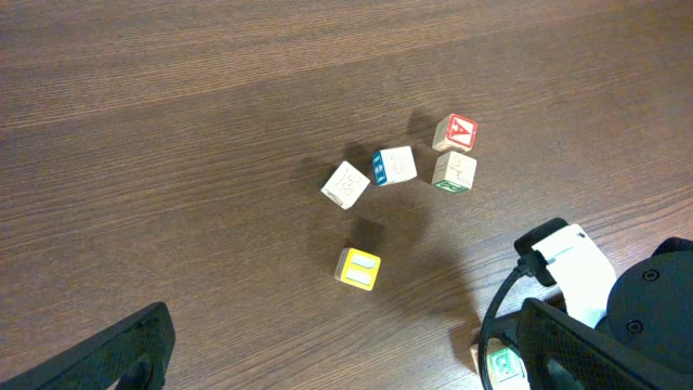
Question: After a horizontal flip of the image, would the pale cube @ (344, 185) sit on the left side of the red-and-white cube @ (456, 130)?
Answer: no

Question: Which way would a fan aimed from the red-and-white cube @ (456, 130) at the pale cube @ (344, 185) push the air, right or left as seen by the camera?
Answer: left

